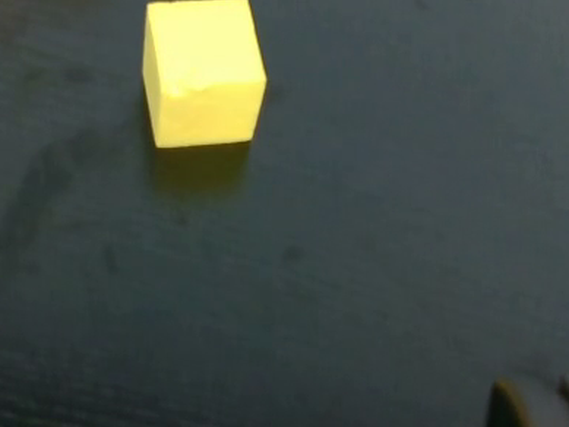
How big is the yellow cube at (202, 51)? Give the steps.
Physical size: about 5.0 cm
Opposite edges: (199, 0), (208, 145)
Size in the image = sqrt((208 - 199)^2 + (145 - 0)^2) = 145 px
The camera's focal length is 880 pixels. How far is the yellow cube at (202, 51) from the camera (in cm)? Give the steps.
Depth = focal length * physical size / size in the image = 880 * 5.0 / 145 = 30.3 cm
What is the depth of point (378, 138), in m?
0.331
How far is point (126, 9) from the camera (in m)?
0.347
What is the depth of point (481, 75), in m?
0.352
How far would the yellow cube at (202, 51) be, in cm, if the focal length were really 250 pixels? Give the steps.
Depth = focal length * physical size / size in the image = 250 * 5.0 / 145 = 8.6 cm
